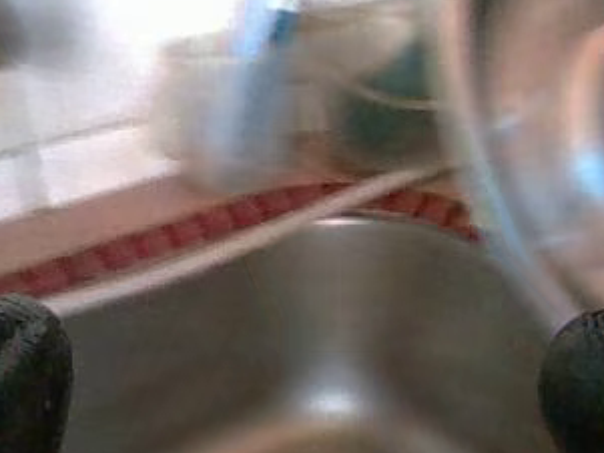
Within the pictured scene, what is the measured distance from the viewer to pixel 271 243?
1.399ft

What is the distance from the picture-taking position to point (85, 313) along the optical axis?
14.84 inches

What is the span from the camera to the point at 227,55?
433 millimetres

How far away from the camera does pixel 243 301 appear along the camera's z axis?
43.2cm

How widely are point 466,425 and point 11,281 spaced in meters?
0.250

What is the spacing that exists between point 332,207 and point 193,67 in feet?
0.342

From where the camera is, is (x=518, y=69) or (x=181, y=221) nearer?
(x=518, y=69)

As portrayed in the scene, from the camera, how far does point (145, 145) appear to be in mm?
470

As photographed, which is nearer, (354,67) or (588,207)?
(588,207)

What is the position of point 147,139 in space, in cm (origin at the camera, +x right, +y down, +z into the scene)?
(-8.9, -5.0, 46.8)

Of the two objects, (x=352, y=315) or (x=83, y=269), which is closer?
(x=83, y=269)

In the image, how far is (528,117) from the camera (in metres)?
0.178

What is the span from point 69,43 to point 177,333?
16.4 centimetres

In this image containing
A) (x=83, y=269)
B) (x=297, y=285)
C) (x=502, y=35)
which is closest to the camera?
(x=502, y=35)

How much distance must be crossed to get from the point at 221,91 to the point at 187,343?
5.27 inches

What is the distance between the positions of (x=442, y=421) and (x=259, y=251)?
0.468 ft

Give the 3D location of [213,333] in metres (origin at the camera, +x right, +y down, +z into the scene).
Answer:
(-0.048, 0.057, 0.430)

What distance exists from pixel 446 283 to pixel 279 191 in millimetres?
106

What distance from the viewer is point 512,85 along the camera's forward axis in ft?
0.576

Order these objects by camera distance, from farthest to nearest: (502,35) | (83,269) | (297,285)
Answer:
(297,285) → (83,269) → (502,35)

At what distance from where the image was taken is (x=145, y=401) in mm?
420

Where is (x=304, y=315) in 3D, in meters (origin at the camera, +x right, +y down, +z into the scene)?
(0.001, 0.050, 0.457)

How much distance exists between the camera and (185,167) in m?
0.455
